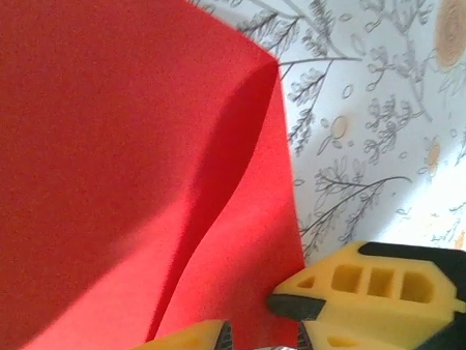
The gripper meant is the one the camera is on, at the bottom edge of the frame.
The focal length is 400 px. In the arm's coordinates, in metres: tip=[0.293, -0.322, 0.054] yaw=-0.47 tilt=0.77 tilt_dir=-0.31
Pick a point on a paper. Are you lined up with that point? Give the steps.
Paper: pixel (78, 149)
Where the gripper would land if lowered vertically: (176, 278)
Offset right in the image ≈ -0.022 m
Offset up in the image ≈ 0.044 m
Image right, in the arm's axes = (cos(yaw), sin(yaw)) = (cos(-0.47), sin(-0.47)) = (0.892, -0.453)
Image up, in the arm's axes = (-sin(yaw), cos(yaw)) = (0.453, 0.892)
Move = offset right × image right + offset up × image up = -0.022 × (0.892, -0.453) + 0.044 × (0.453, 0.892) = (0.000, 0.049) m
Target = tip + move = (0.293, -0.322) + (0.000, 0.049) = (0.293, -0.273) m
Length of the move = √(0.000² + 0.049²) = 0.049 m
Lined up (within 0.02 m)? 0.049 ≥ 0.02, so no
